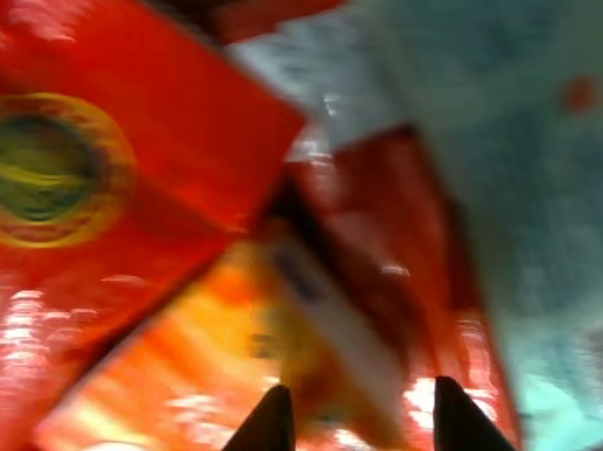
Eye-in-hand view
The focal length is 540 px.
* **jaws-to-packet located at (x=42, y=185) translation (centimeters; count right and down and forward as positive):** (-5.4, -4.0, 1.6)
